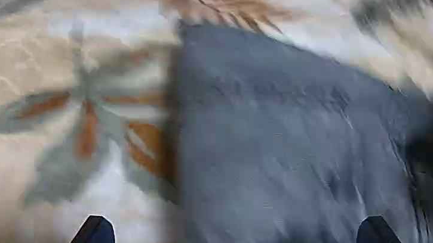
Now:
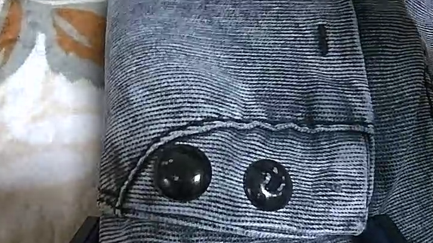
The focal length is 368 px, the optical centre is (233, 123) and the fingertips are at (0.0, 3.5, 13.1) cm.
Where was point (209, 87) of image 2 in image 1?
[255, 224]
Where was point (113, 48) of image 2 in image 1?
[185, 186]
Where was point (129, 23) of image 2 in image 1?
[198, 170]
